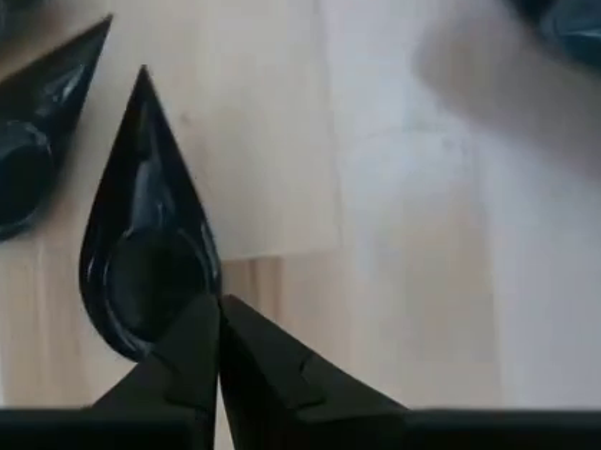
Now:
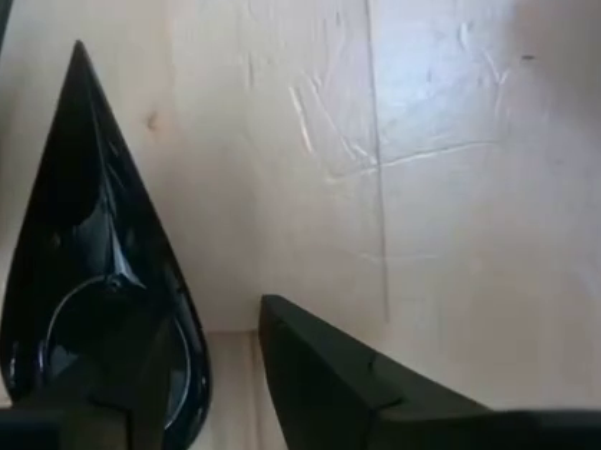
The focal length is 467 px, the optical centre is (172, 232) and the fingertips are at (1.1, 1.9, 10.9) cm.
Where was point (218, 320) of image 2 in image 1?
[229, 249]
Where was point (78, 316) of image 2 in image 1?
[134, 255]
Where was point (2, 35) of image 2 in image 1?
[94, 65]
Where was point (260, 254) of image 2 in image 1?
[258, 202]
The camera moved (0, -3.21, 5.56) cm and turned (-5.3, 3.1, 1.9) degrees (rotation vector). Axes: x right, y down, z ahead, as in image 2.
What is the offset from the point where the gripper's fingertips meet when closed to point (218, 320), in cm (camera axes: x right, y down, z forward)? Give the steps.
Match in image 1: (229, 249)
Lens distortion: small
With the camera's turn undone = (229, 249) rotated by (5.3, -3.1, -1.9) degrees = (203, 204)
Parallax in y = 204 - 320 = -116 px
Pixels from centre = 204 - 232 = -28 px
Depth = (focal length * move down - pixels from centre * move ahead) / parallax = (467 * (-3.21) - (-28) * 5.56) / (-116) = (-1499.07 - (-155.68)) / (-116) = -1343.39 / (-116) = 11.6 cm
Right of the camera = (x - centre x) * depth / focal length = (218 - 172) * 11.6 / 467 = 1.1 cm
Down from the camera = (y - centre y) * depth / focal length = (320 - 232) * 11.6 / 467 = 2.2 cm
From the fingertips = (right, down, depth) - fingertips = (1.1, 2.2, 11.6) - (1.1, 1.9, 10.9) = (0.0, 0.3, 0.7) cm
Is that point where the fingertips would close? maybe
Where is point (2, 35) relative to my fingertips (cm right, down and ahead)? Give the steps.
Match in image 1: (94, 65)
Lens distortion: small
With the camera's turn undone = (94, 65) rotated by (5.3, -3.1, -1.9) degrees = (58, 16)
Parallax in x = 58 - 2 = 56 px
Pixels from centre = 58 - 172 = -114 px
Depth = (focal length * move right - pixels from centre * move ahead) / parallax = (467 * 0 - (-114) * 5.56) / 56 = (0 - (-633.84)) / 56 = 633.84 / 56 = 11.3 cm
Right of the camera = (x - centre x) * depth / focal length = (2 - 172) * 11.3 / 467 = -4.1 cm
Down from the camera = (y - centre y) * depth / focal length = (35 - 232) * 11.3 / 467 = -4.8 cm
From the fingertips = (right, down, depth) - fingertips = (-4.1, -4.8, 11.3) - (1.1, 1.9, 10.9) = (-5.2, -6.7, 0.4) cm
Is that point where the fingertips would close? no
